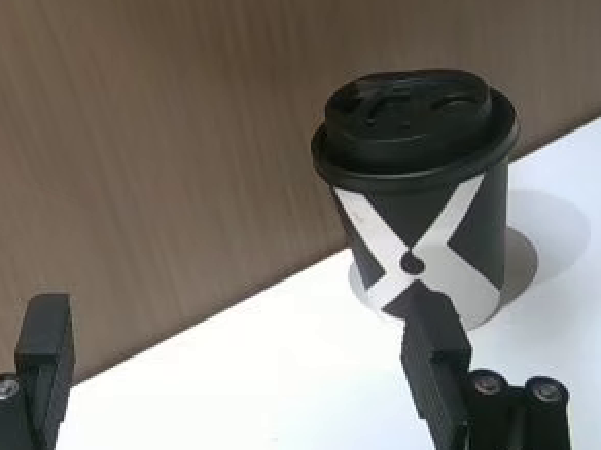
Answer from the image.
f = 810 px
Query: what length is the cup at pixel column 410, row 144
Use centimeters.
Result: around 11.4 cm
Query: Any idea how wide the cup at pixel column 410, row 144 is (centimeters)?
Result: Maybe 7.6 cm.
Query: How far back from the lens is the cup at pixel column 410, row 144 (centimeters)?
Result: Looks like 33.0 cm.
